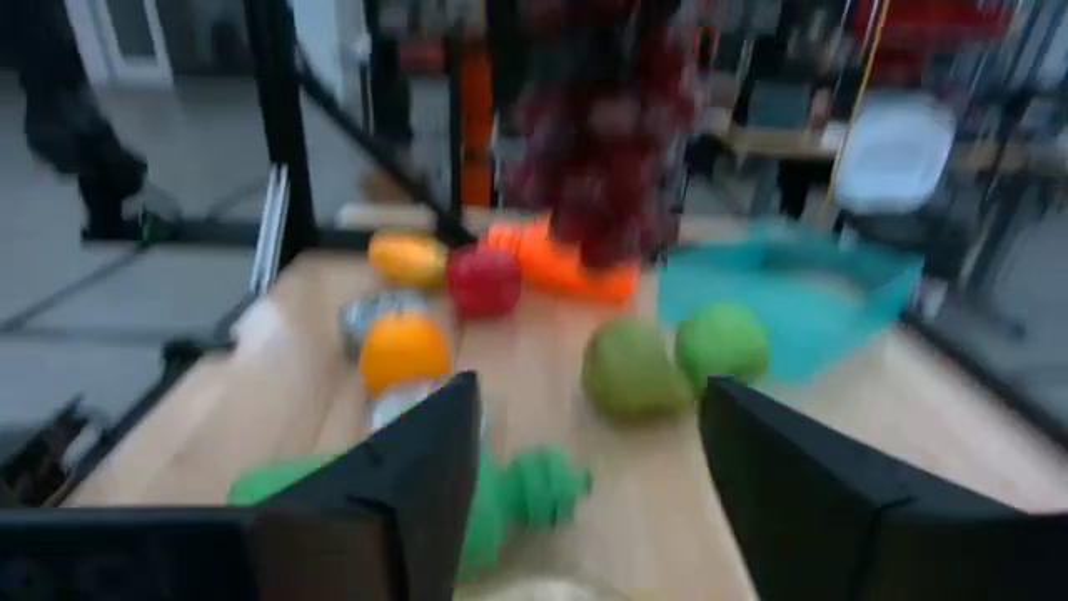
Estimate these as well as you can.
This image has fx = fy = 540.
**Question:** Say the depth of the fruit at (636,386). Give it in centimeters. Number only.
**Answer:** 39.2

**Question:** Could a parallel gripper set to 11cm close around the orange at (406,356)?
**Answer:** Yes

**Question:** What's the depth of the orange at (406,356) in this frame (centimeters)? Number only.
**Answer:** 40.8

